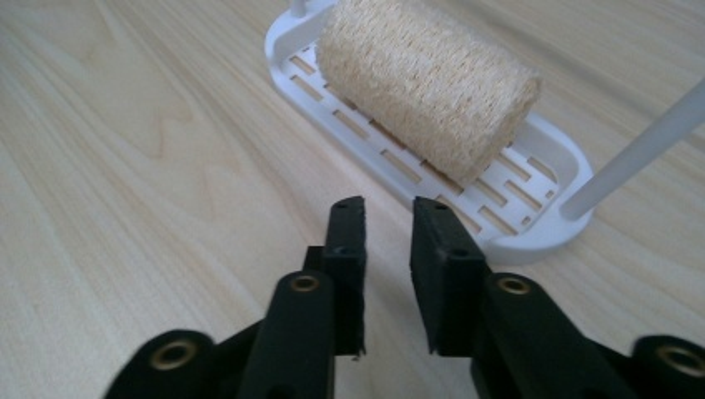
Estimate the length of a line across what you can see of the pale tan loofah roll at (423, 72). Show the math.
True size ≈ 4.5 cm
Endpoints: (386, 125), (458, 24)
Apparent size = √((458 − 386)² + (125 − 24)²) = 124 px
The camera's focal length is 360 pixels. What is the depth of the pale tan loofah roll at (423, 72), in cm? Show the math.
Depth = focal length × true size / apparent size = 360 × 4.5 / 124 = 13.1 cm
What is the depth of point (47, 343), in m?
0.126
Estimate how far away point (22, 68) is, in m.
0.186
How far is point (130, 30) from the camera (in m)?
0.200
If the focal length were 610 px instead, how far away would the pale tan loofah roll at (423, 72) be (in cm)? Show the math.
Depth = focal length × true size / apparent size = 610 × 4.5 / 124 = 22.1 cm
